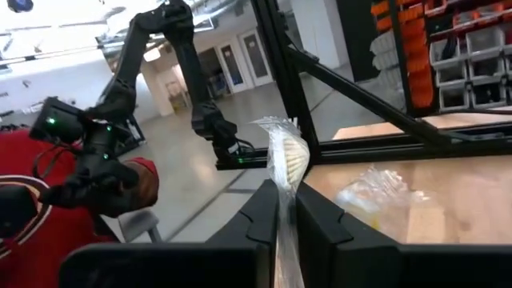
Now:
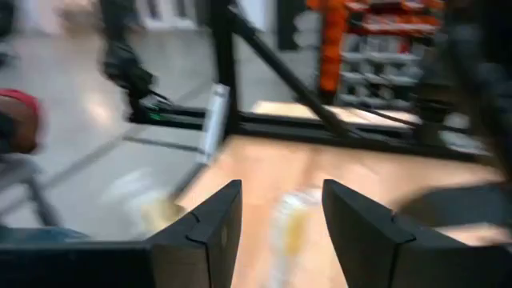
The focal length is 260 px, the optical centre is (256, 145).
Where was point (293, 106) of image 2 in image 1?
[374, 125]
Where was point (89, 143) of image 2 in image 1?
[197, 199]
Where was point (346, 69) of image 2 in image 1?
[443, 79]
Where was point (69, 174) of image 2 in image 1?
[183, 228]
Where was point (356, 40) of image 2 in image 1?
[446, 45]
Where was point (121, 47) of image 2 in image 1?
[204, 105]
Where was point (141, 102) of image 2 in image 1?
[229, 150]
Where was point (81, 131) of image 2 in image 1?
[190, 189]
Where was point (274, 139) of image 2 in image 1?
[358, 163]
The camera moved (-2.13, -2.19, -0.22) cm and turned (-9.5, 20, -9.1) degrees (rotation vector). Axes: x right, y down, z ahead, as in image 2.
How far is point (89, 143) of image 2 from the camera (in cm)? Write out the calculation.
Match in image 1: (197, 199)
Lens distortion: small
Without the rotation = (197, 199) rotated by (9.5, -20, 9.1) degrees = (85, 141)
Shift in x = 85 - 89 = -4 px, too small to triangulate
Depth by eye ~ 221.9 cm
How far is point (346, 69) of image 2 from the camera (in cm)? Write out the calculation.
Match in image 1: (443, 79)
Lens distortion: small
Without the rotation = (443, 79) rotated by (9.5, -20, 9.1) degrees = (344, 67)
Shift in x = 344 - 346 = -2 px, too small to triangulate
Depth by eye ~ 204.7 cm
